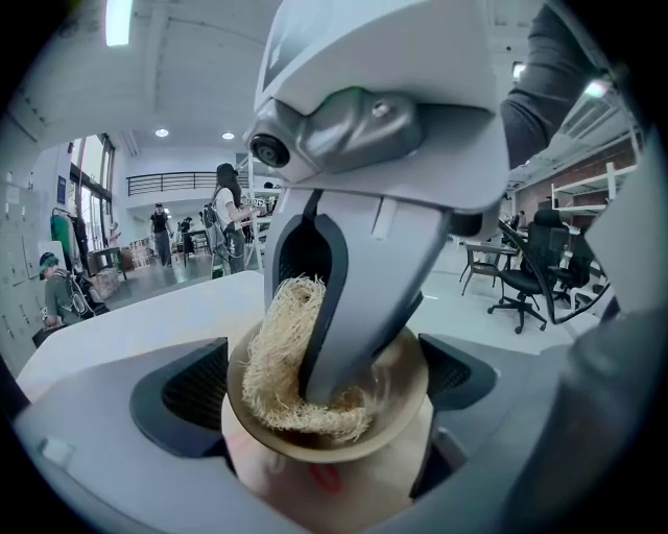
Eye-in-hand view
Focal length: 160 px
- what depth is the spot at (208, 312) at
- 0.21 m
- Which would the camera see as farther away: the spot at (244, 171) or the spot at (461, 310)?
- the spot at (244, 171)
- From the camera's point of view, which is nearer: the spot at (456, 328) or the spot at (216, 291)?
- the spot at (216, 291)
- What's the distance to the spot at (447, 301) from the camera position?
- 1.64 m
